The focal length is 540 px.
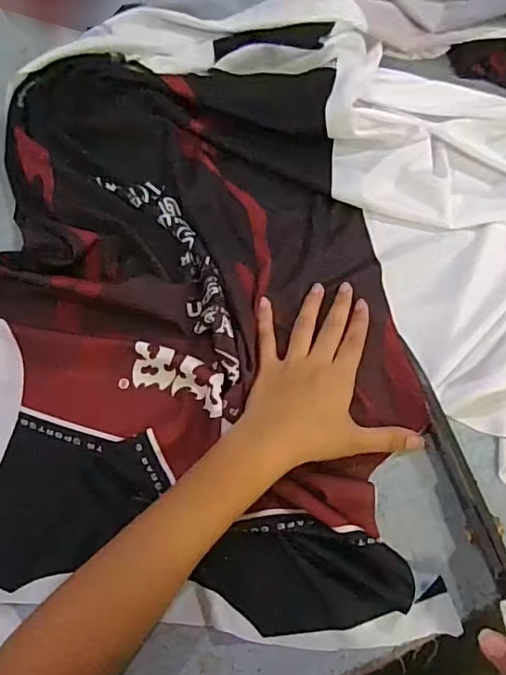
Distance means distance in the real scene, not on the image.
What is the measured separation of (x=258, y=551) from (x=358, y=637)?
0.085 m

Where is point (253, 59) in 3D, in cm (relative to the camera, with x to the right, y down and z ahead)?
(-0.2, -25.8, 53.8)

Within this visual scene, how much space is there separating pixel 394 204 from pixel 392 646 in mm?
347

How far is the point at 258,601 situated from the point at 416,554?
0.378ft

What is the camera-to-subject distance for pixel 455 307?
45.2 centimetres

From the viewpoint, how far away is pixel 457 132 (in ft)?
1.712

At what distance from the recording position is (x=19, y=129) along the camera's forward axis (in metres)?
0.485

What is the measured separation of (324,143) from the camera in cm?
52.9

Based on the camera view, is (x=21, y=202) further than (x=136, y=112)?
No

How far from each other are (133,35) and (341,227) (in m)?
0.276

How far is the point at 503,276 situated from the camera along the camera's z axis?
467 mm

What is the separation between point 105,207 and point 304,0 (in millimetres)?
294

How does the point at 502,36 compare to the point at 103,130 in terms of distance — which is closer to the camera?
the point at 103,130

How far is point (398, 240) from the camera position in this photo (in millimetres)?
485

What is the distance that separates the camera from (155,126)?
513 millimetres

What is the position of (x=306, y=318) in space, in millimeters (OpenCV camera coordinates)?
(42, -13, 434)

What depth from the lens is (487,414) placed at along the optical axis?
413 millimetres

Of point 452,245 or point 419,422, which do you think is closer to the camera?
point 419,422

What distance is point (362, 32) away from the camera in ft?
1.820

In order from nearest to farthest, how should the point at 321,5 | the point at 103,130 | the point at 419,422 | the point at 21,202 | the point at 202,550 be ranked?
the point at 202,550 < the point at 419,422 < the point at 21,202 < the point at 103,130 < the point at 321,5

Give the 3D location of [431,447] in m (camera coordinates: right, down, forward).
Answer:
(0.132, 0.083, 0.403)

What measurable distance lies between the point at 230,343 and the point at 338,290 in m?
0.108

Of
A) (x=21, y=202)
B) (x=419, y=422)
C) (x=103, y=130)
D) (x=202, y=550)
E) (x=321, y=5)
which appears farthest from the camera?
(x=321, y=5)
